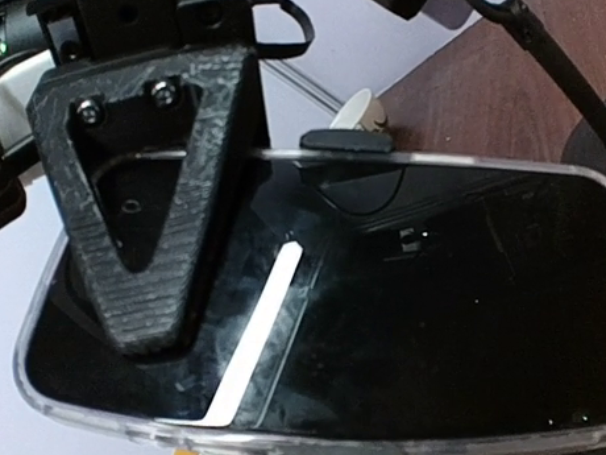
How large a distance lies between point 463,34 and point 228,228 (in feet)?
2.127

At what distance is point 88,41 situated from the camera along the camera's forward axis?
0.111 m

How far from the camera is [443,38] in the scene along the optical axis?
0.712m

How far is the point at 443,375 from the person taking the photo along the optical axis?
86mm

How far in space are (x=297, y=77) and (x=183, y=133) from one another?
2.662ft

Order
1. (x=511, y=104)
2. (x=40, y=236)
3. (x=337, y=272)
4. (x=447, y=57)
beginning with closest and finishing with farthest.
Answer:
(x=337, y=272), (x=511, y=104), (x=40, y=236), (x=447, y=57)

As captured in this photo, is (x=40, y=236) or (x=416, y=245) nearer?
(x=416, y=245)

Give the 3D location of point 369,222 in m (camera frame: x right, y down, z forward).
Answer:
(0.017, -0.001, 0.111)

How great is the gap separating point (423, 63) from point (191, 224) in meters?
0.693

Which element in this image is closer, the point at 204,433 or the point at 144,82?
the point at 204,433

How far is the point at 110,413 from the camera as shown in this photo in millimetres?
79

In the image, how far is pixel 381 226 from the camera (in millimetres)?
111

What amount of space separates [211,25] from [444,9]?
170mm

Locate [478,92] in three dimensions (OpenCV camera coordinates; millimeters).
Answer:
(212, -164, 492)

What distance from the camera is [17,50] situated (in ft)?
0.529

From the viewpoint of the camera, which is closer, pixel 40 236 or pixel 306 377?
pixel 306 377

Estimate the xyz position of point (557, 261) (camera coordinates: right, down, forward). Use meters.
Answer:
(0.066, 0.009, 0.101)

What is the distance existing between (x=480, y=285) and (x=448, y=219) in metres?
0.020

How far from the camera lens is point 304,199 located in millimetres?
116

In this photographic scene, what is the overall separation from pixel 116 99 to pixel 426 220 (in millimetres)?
86

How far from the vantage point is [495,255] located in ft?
0.340

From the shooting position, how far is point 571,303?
94 mm

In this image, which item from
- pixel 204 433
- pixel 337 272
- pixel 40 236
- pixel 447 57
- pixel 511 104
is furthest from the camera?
pixel 447 57
